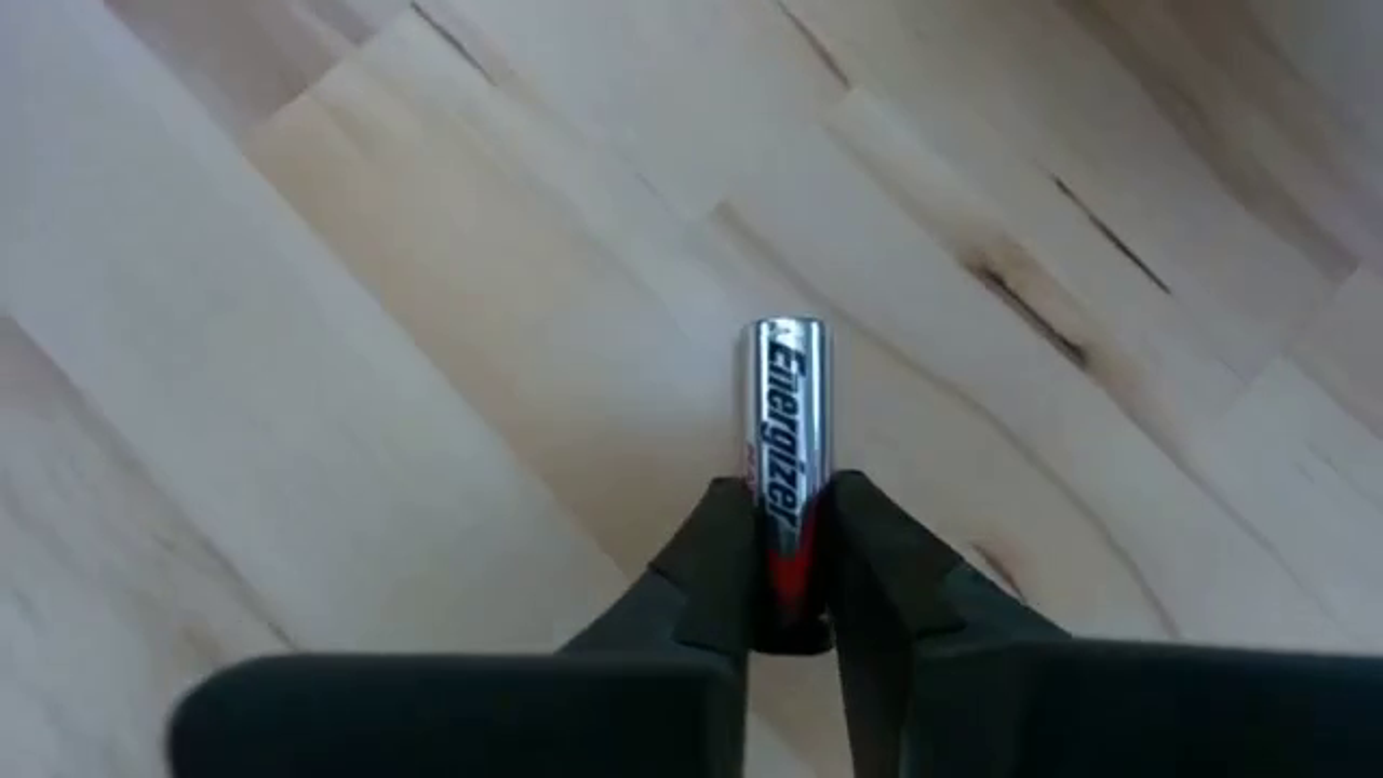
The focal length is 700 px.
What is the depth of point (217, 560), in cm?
10.7
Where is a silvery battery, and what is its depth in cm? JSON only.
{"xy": [781, 422], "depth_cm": 9.6}
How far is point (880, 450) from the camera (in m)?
0.112
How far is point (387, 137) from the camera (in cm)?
11.6
